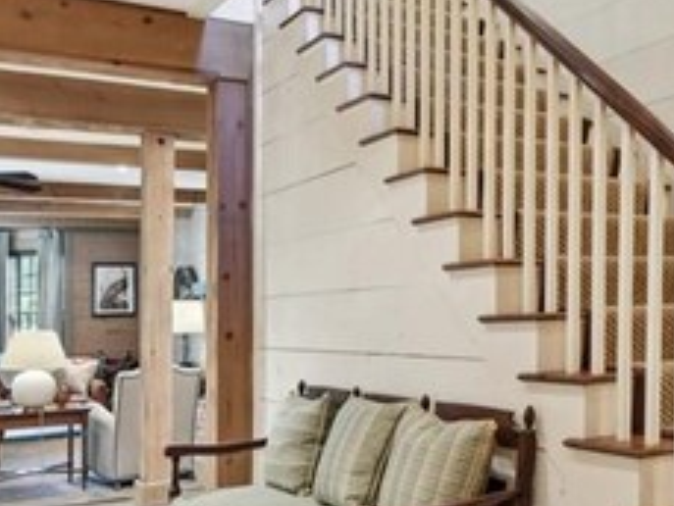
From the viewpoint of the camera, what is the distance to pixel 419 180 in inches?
125

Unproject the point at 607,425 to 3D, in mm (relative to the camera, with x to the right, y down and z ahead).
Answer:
(737, 467, 2402)

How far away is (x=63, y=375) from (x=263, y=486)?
4.99 meters

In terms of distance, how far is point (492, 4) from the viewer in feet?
9.77

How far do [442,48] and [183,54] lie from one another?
1977 millimetres

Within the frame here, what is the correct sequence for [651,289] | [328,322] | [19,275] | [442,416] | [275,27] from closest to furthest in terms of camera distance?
[651,289] → [442,416] → [328,322] → [275,27] → [19,275]

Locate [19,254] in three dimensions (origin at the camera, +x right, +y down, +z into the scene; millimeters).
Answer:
(-4282, 101, 13567)

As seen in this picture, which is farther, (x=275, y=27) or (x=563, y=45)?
(x=275, y=27)

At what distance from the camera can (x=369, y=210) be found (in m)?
3.53

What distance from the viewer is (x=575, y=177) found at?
2.53 m

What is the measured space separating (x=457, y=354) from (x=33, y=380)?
443 cm

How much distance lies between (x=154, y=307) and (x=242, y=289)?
1224mm

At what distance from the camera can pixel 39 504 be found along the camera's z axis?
5.98m

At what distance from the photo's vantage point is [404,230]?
10.7ft

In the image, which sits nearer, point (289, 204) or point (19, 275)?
point (289, 204)

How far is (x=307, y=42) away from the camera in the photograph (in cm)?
420

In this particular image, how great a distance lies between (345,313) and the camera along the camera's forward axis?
12.2ft

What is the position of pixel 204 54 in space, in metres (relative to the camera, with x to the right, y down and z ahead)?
(-0.63, -0.97, 4.94)

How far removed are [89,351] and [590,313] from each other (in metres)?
11.5

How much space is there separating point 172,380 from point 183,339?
701cm

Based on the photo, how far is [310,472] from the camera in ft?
11.2

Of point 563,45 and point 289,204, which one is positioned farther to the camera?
point 289,204

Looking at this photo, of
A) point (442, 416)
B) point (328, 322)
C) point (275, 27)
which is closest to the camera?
point (442, 416)
